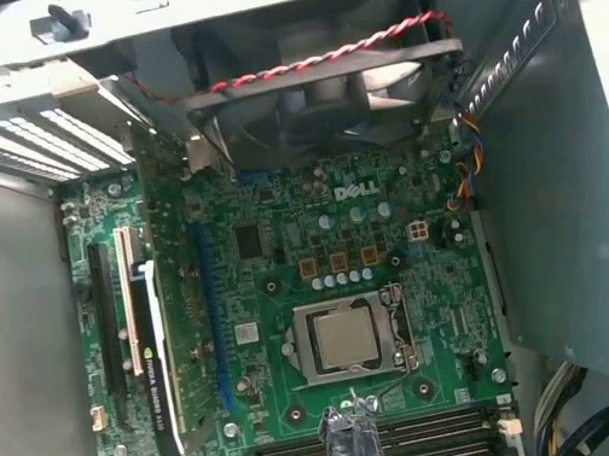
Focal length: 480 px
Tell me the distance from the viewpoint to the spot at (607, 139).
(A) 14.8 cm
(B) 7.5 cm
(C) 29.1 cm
(A) 14.8 cm
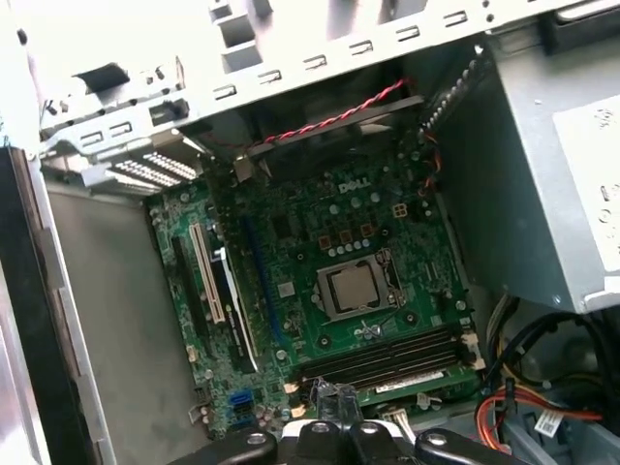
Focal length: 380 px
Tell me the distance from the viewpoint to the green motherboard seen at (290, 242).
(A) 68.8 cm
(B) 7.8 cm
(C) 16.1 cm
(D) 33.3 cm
(D) 33.3 cm
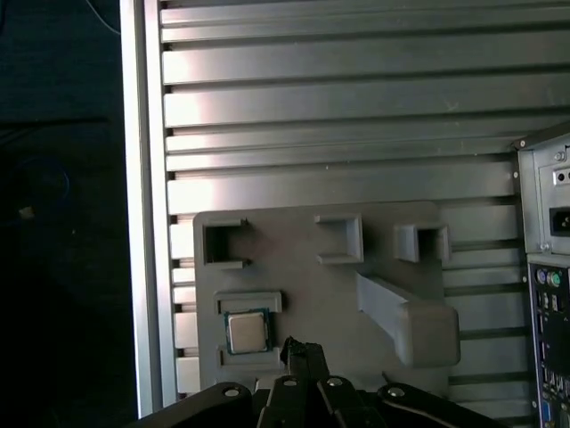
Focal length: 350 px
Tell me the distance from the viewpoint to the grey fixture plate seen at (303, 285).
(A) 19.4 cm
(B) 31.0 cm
(B) 31.0 cm
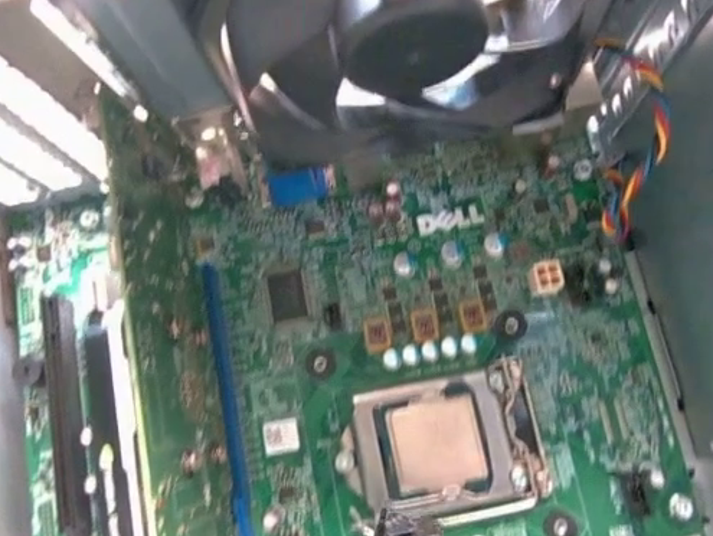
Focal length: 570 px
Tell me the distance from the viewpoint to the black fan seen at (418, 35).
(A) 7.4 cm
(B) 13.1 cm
(B) 13.1 cm
